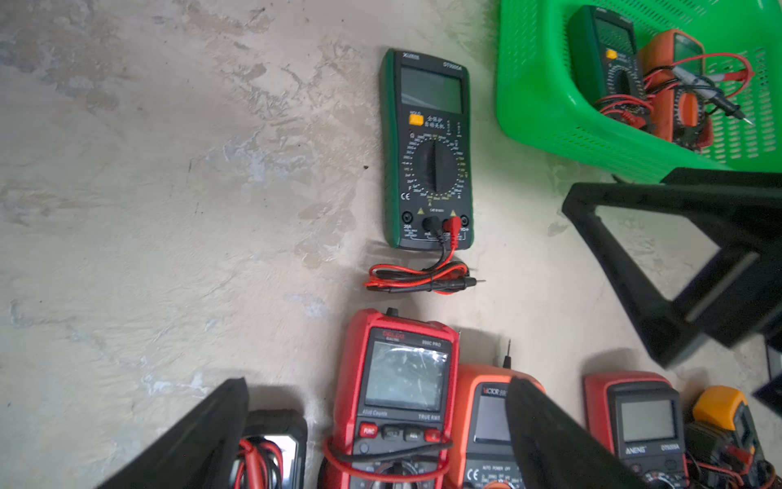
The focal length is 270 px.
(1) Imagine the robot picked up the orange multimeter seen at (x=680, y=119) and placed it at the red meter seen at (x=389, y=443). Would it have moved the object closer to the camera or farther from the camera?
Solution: closer
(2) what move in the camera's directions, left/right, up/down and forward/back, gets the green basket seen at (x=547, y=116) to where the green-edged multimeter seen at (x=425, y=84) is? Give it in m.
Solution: 0.105 meters to the left, then 0.032 meters up, then 0.011 meters forward
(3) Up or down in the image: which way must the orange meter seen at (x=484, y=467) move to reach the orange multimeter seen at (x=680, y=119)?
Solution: up
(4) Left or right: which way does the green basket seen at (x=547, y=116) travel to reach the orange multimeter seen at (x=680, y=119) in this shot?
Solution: right
